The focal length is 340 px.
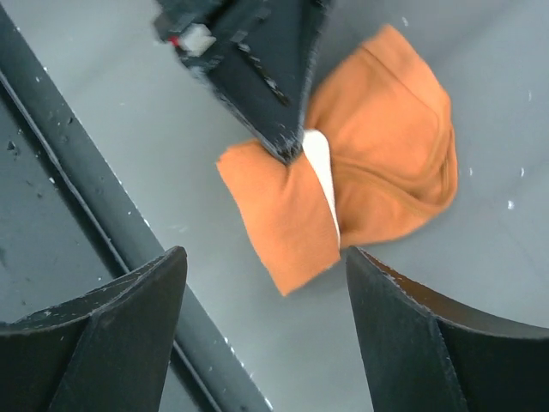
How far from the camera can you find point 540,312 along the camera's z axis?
0.20m

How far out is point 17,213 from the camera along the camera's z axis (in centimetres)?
23.5

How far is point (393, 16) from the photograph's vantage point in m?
0.21

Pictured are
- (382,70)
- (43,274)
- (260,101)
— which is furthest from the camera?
(43,274)

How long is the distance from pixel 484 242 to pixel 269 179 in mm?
135

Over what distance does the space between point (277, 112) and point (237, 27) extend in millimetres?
50

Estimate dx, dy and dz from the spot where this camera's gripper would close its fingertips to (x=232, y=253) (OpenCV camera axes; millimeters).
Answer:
(-24, 9, 70)

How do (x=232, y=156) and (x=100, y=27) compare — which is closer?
(x=232, y=156)

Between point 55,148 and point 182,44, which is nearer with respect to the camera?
point 182,44

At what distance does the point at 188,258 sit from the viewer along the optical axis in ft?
0.73

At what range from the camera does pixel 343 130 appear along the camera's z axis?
0.20 meters

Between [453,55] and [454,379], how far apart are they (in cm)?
20.6

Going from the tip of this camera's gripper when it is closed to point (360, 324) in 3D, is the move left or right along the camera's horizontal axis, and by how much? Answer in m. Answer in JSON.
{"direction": "right", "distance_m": 0.036}

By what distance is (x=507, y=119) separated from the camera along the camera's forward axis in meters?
0.20

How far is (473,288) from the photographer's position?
201 millimetres

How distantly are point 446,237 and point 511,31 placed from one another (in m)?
0.13

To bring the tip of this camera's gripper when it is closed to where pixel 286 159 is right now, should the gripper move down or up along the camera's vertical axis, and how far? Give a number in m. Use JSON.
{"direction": "up", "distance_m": 0.048}

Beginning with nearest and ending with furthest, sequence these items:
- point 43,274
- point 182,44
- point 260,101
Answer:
1. point 182,44
2. point 260,101
3. point 43,274

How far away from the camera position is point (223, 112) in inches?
8.75

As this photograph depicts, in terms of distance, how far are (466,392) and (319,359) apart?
160 millimetres

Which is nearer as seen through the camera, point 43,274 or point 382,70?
point 382,70

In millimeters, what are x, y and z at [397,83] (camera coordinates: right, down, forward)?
(69, -70, 186)

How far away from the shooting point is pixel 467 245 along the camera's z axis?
20.2 cm

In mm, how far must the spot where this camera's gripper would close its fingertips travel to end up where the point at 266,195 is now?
45

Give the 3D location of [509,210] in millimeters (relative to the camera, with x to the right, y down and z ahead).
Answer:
(141, 1, 200)

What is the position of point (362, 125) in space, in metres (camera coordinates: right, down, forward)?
(0.053, -0.050, 0.201)

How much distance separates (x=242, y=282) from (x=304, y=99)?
0.12m
